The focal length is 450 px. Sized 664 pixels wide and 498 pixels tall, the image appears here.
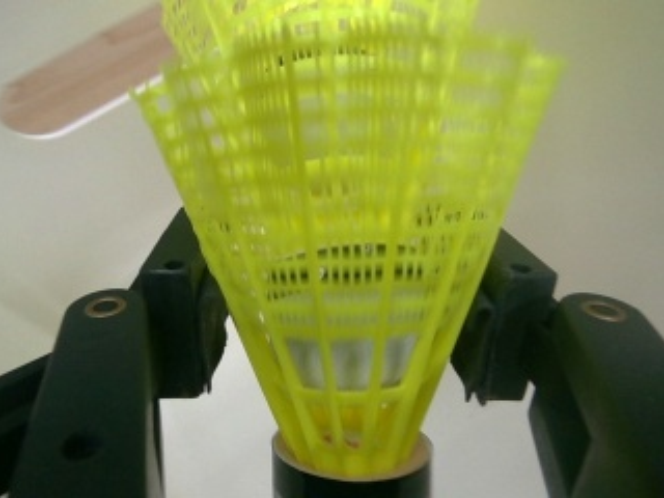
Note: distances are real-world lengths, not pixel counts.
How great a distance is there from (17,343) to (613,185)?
0.264 m

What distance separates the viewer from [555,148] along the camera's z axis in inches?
9.14

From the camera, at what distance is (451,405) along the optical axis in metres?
0.189

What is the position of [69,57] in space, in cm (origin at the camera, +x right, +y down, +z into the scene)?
(-7.7, -5.6, 12.6)

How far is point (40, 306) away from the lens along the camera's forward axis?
0.152m

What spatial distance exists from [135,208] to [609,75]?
0.243 meters

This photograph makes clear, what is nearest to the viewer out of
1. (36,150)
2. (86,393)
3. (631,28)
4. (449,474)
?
(86,393)

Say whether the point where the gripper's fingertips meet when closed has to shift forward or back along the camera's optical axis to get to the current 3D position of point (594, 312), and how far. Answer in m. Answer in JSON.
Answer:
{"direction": "back", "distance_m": 0.033}

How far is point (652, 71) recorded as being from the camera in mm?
244

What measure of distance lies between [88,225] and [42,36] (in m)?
0.064

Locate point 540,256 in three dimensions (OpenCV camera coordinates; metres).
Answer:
(0.095, 0.003, 0.215)

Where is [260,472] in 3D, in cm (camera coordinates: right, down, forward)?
(-3.0, 9.2, 18.3)

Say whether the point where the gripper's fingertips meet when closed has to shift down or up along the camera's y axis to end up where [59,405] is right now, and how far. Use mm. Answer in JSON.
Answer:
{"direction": "down", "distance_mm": 18}

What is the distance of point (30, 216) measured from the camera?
0.145 m

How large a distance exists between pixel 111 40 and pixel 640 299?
23.1cm

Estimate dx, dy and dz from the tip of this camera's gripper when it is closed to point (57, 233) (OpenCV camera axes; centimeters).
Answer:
(-9.8, -0.8, 3.9)

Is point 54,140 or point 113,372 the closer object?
point 113,372

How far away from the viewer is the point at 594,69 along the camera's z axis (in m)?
0.246

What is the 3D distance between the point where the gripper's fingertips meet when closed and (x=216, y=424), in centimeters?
11.3

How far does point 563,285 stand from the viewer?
8.29 inches

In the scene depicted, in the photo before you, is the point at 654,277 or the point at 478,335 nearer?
the point at 478,335

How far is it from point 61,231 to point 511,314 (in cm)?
14.6

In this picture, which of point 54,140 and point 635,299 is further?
point 635,299

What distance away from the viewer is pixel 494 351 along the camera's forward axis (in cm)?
8.8

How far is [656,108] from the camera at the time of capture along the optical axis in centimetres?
23.7

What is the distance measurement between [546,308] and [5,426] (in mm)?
91

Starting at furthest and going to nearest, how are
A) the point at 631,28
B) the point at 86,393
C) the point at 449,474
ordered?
the point at 631,28
the point at 449,474
the point at 86,393
